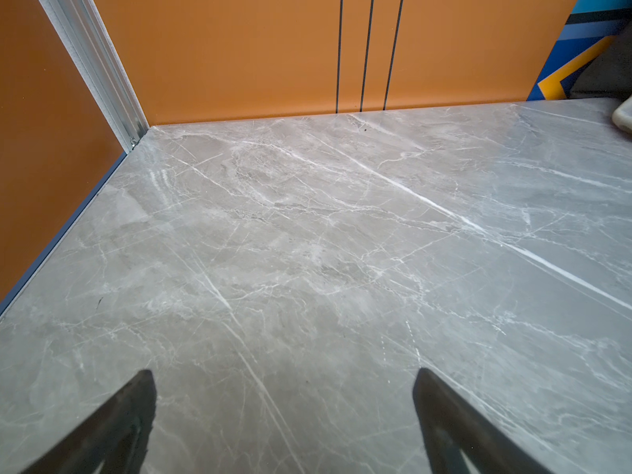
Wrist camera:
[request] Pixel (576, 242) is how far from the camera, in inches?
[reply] 9.2 in
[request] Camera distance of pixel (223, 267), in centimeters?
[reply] 22.0 cm
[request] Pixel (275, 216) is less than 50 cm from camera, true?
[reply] yes
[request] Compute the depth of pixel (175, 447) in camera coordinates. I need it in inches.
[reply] 5.6 in
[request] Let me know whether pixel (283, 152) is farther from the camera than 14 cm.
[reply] yes
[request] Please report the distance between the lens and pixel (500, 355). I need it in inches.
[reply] 7.0 in
